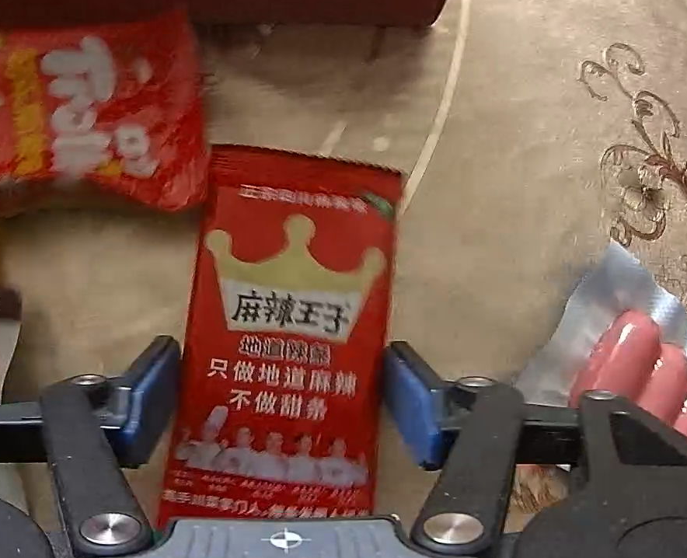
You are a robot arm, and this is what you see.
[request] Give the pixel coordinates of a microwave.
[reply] not visible
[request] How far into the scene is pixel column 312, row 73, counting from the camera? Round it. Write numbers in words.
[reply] nineteen centimetres
